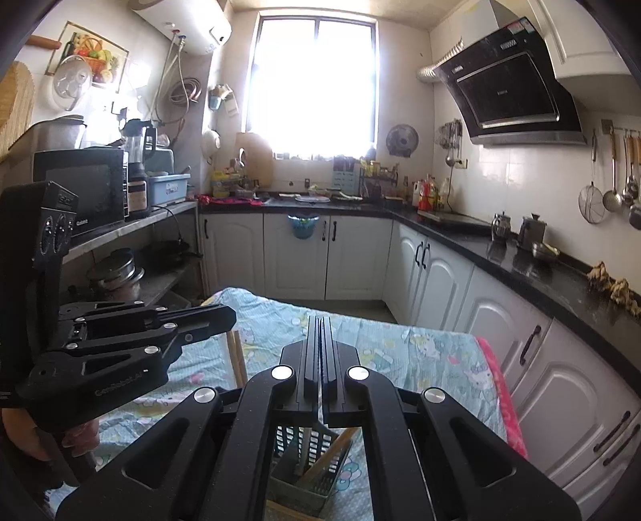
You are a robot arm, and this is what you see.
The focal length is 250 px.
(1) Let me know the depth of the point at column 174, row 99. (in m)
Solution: About 1.22 metres from the camera.
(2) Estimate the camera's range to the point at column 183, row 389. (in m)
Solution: About 0.37 metres from the camera.
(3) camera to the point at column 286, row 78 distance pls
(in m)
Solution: Somewhere near 1.71 metres.
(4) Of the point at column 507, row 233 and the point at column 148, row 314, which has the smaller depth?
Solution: The point at column 148, row 314 is closest.
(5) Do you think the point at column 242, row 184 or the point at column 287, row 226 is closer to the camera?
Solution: The point at column 287, row 226 is nearer the lens.
